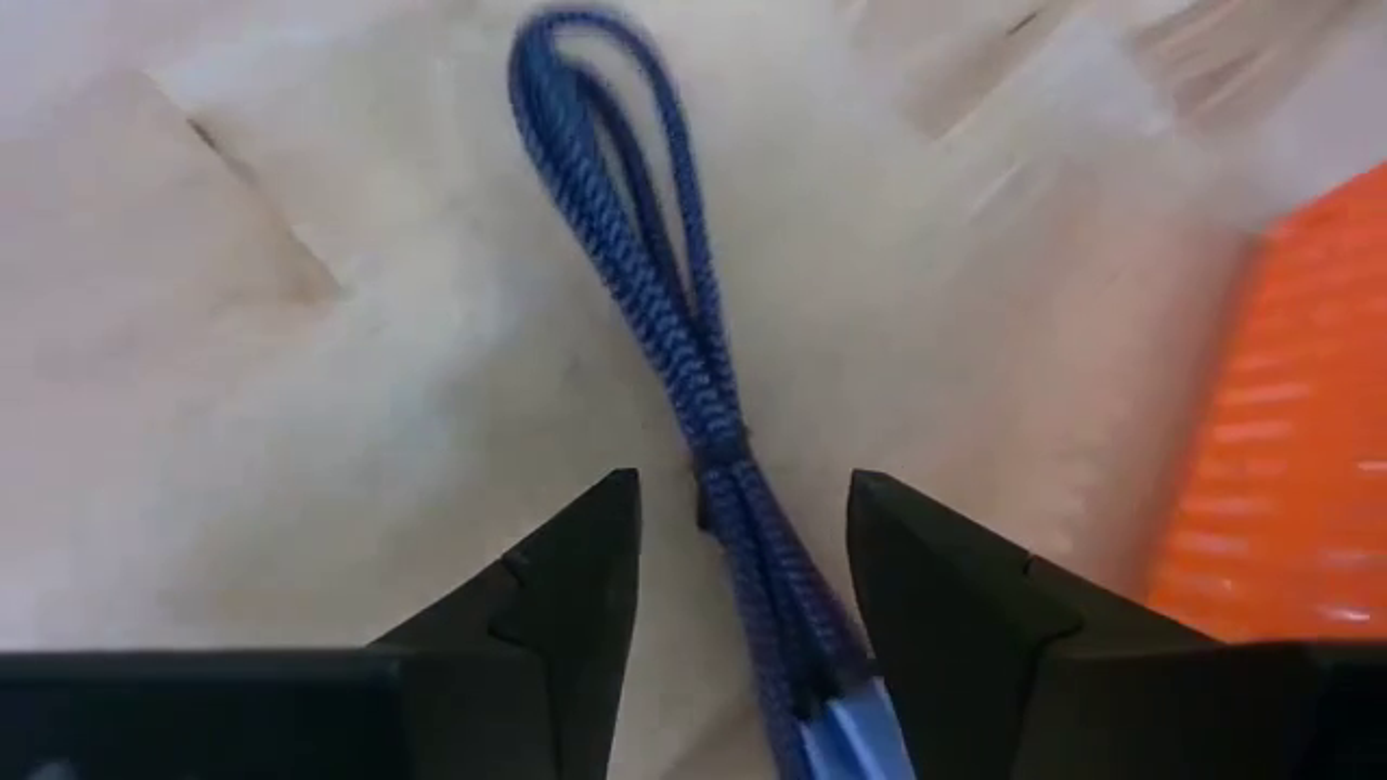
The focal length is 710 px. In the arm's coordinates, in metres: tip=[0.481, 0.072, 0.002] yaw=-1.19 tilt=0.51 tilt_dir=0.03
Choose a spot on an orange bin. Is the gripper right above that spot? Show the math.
Orange bin: pixel (1268, 573)
Where the gripper would land: (756, 508)
Gap right in the picture ≈ 0.074 m
Gap up in the picture ≈ -0.009 m
Picture right, in the arm's axes = (cos(yaw), sin(yaw)) = (cos(-1.19), sin(-1.19)) = (0.372, -0.928)
Picture up, in the arm's axes = (-sin(yaw), cos(yaw)) = (0.928, 0.372)
Move = gap right × picture right + gap up × picture up = 0.074 × (0.372, -0.928) + (-0.009) × (0.928, 0.372) = (0.019, -0.072) m
Target = tip + move = (0.481, 0.072) + (0.019, -0.072) = (0.500, 0.000) m
Distance to move = √(0.019² + (-0.072)²) = 0.074 m
Lined up (within 0.02 m)? 0.074 ≥ 0.02, so no
